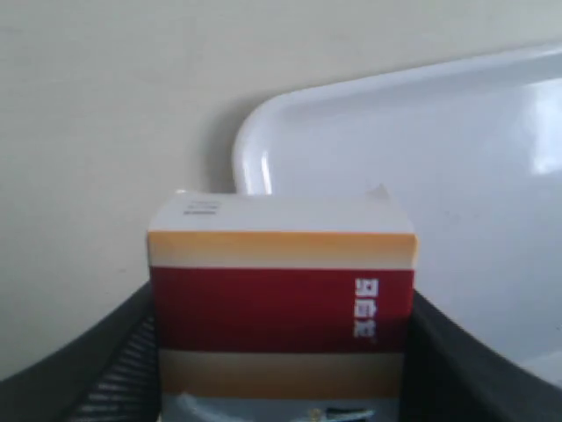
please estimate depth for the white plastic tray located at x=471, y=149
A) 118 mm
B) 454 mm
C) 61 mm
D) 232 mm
D
